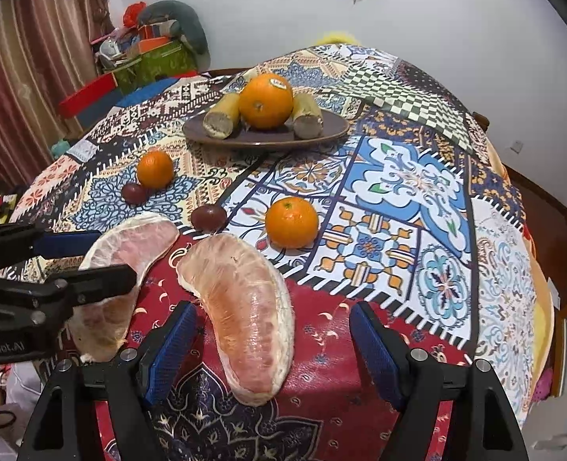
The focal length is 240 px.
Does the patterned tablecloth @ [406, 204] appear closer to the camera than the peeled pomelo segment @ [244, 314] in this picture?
nope

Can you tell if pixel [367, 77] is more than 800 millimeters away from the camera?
nope

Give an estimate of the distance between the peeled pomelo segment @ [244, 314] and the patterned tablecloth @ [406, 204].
149 millimeters

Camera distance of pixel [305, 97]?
268 millimeters

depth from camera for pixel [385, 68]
428 millimeters

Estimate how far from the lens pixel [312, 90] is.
365 millimeters

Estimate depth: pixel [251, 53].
1274 millimeters

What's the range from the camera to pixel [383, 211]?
173 millimeters

